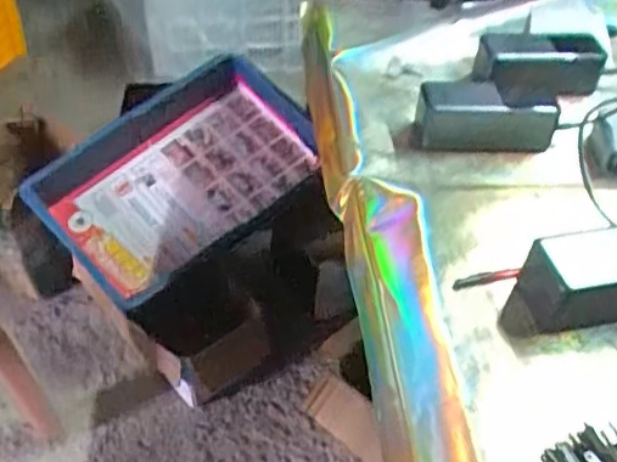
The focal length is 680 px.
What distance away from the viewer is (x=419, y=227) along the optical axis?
0.563m

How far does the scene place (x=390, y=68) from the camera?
0.757 meters

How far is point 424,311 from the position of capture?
51.0cm

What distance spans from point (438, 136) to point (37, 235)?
25.55 inches

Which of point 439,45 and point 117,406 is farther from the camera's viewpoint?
point 117,406

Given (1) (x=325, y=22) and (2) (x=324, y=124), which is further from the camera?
(1) (x=325, y=22)

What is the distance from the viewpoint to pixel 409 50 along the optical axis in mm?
771

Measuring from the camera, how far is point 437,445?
0.448 m

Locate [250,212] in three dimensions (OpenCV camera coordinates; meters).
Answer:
(-0.092, -0.030, 1.069)

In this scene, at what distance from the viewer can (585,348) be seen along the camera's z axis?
488mm

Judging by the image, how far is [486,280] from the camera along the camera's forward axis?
0.520 metres

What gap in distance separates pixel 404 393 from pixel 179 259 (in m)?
0.573

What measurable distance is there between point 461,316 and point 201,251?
57.6cm

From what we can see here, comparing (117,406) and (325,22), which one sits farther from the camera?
(117,406)

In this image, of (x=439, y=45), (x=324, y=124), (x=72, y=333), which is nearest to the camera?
(x=324, y=124)

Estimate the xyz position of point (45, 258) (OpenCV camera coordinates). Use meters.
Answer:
(-0.407, 0.042, 1.049)

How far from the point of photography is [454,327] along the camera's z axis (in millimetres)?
496

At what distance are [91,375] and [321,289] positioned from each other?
38.3cm

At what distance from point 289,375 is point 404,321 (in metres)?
0.572

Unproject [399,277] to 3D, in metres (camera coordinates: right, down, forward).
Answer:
(0.072, 0.037, 0.539)

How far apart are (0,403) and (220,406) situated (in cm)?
32.8

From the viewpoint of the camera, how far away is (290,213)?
1031 mm

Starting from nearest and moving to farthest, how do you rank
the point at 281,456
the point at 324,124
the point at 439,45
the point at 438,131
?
1. the point at 438,131
2. the point at 324,124
3. the point at 439,45
4. the point at 281,456
